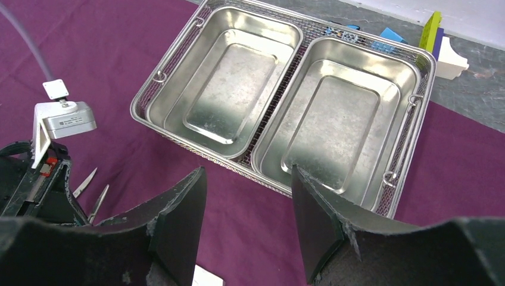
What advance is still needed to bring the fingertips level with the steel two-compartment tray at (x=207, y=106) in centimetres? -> Approx. 21.9 centimetres.
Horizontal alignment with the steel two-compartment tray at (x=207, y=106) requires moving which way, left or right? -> I'm going with left.
